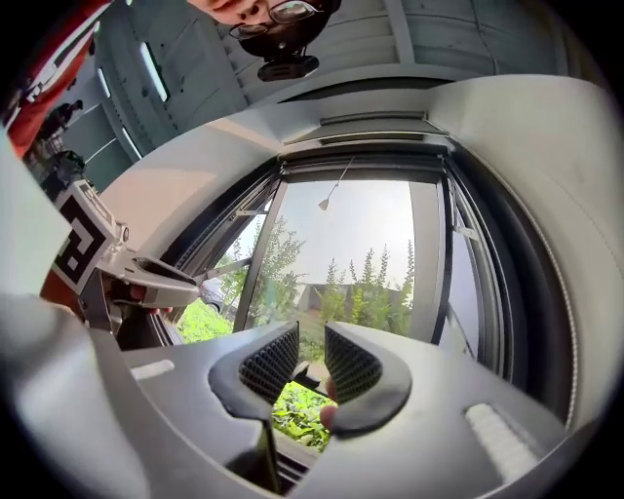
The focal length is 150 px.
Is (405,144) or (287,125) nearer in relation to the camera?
(405,144)

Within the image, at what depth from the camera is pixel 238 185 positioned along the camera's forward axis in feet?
1.610

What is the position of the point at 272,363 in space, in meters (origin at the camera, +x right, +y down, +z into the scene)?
(-0.022, 0.066, 0.072)

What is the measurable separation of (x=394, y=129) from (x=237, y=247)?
78.9cm

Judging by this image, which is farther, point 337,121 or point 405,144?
point 337,121

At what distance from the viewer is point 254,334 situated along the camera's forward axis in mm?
79

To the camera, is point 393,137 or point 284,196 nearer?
point 284,196

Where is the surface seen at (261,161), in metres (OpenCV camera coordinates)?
(-0.216, -0.385, 0.570)

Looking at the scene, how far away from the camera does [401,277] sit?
0.401m

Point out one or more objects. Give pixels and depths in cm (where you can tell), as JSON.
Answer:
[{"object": "thin cord", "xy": [333, 188]}, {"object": "dark bar", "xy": [363, 151], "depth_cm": 46.3}]

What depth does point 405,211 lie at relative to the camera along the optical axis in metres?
0.443

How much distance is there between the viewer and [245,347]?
0.207 ft

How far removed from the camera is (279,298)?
1.756ft

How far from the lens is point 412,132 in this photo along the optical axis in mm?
405

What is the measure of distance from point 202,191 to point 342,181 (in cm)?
51.5

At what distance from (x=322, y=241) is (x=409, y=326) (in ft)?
1.285

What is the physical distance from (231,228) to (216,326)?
66.8cm

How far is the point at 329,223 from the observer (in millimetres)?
539
